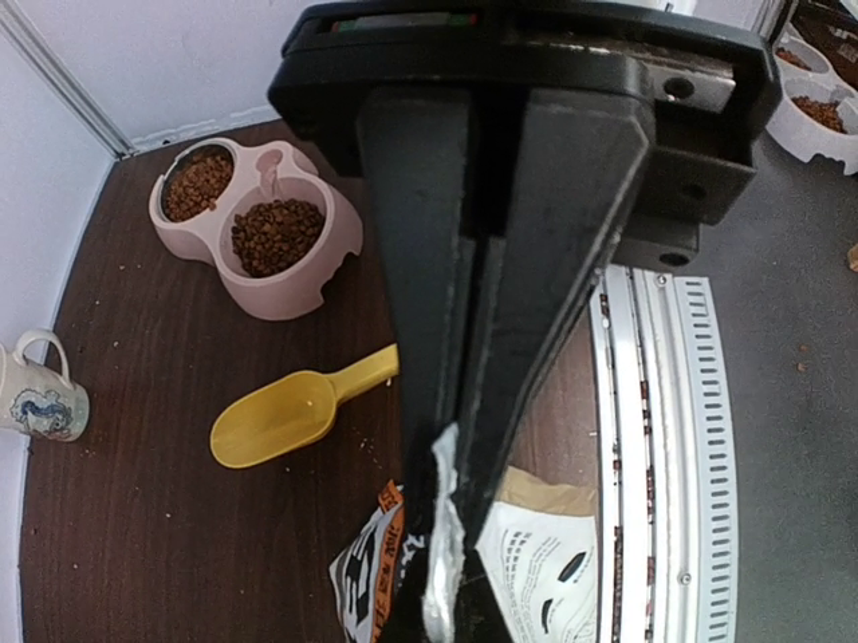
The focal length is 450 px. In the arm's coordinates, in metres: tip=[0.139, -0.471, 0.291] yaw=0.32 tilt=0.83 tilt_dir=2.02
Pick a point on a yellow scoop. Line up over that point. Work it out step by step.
Yellow scoop: at (290, 414)
Spot straight below the gripper: (489, 528)
Gap right in the image ≈ -0.167 m
Gap up in the image ≈ 0.090 m
Image right, in the arm's axes = (cos(yaw), sin(yaw)) = (cos(0.32), sin(0.32)) = (0.949, 0.315)
Image up, in the arm's axes = (-sin(yaw), cos(yaw)) = (-0.315, 0.949)
Move = gap right × image right + gap up × image up = -0.167 × (0.949, 0.315) + 0.090 × (-0.315, 0.949) = (-0.187, 0.033) m
New position = tip + move = (0.139, -0.471) + (-0.187, 0.033) = (-0.048, -0.438) m
Length of the move = √((-0.187)² + 0.033²) = 0.190 m
Lined up to begin with (within 0.02 m)? 0.190 ≥ 0.02, so no
